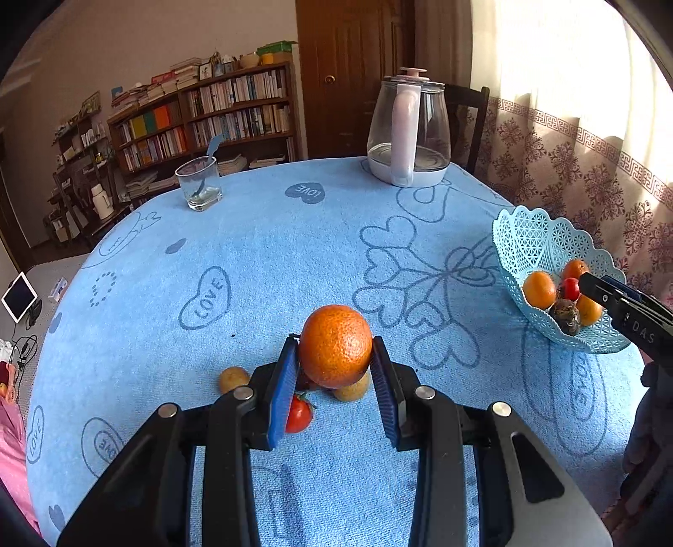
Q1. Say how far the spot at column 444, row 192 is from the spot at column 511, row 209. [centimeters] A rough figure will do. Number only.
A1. 12

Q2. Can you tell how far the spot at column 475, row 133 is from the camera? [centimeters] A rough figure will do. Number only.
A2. 91

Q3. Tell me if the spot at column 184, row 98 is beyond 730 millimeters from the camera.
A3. yes

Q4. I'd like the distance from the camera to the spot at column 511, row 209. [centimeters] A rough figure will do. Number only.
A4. 35

